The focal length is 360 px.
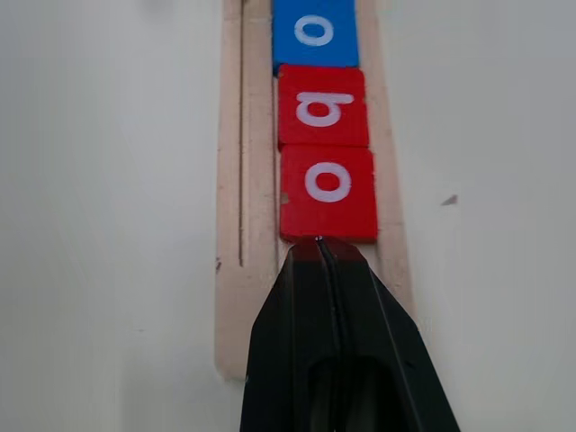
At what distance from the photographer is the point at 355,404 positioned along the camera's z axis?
6.1 centimetres

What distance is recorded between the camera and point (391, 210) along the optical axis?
0.11 meters

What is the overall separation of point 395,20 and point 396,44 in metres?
0.01

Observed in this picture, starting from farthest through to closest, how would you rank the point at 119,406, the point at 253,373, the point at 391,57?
the point at 391,57 > the point at 119,406 > the point at 253,373

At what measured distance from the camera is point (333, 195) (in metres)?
0.10

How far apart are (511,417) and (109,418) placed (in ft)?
0.38

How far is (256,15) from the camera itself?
120 millimetres

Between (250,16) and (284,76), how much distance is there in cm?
2.9

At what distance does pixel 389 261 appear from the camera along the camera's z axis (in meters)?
0.11

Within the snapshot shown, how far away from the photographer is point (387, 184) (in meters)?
0.11

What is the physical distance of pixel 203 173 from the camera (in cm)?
11.2

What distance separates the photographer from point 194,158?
4.44 inches

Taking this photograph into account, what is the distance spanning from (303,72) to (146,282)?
80mm

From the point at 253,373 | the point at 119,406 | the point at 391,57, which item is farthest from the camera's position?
the point at 391,57

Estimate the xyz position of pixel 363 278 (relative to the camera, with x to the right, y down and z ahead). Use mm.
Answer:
(16, 12, 71)

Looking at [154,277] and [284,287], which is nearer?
[284,287]

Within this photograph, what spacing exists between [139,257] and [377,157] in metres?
0.08

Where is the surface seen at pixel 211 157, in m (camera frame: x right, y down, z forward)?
(-0.023, -0.019, 0.113)

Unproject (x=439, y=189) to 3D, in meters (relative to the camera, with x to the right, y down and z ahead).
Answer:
(0.052, -0.009, 0.118)

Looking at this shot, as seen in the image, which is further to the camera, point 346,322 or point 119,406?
point 119,406

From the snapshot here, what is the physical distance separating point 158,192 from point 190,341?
0.05 meters

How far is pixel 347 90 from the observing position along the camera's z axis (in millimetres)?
113

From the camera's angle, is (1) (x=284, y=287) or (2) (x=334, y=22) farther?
(2) (x=334, y=22)
